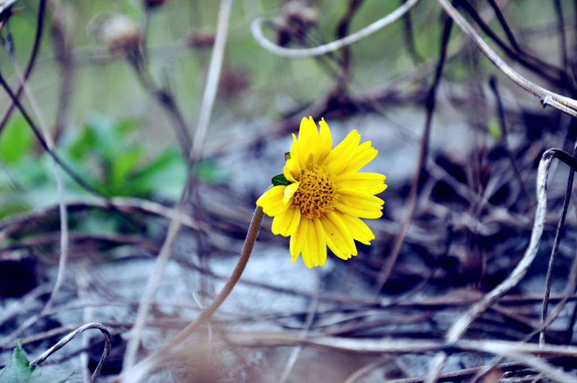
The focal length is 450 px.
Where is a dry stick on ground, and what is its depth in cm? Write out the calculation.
Position in the image: (420, 163)
Opposite edges: (376, 295), (450, 20)
Span in the image = √((450 − 376)² + (295 − 20)²) = 285 px
Real span ≈ 6.4 cm
Distance from the camera = focal length × real span / span in the image = 450 × 6.4 / 285 = 10.1 cm
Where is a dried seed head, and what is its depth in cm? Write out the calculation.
Position in the image: (116, 31)
Opposite edges: (92, 26), (140, 38)
Span in the image = √((140 − 92)² + (38 − 26)²) = 49 px
Real span ≈ 1.3 cm
Distance from the camera = focal length × real span / span in the image = 450 × 1.3 / 49 = 11.9 cm
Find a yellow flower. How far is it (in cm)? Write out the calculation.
Position in the image: (324, 194)
Opposite edges: (314, 265), (328, 125)
Span in the image = √((328 − 314)² + (265 − 125)²) = 141 px
Real span ≈ 2.2 cm
Distance from the camera = focal length × real span / span in the image = 450 × 2.2 / 141 = 7.0 cm
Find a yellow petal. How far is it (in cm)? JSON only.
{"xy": [363, 182], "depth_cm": 7.1}
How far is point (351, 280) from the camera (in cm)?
10.5
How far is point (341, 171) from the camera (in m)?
0.07
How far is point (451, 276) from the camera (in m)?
0.10
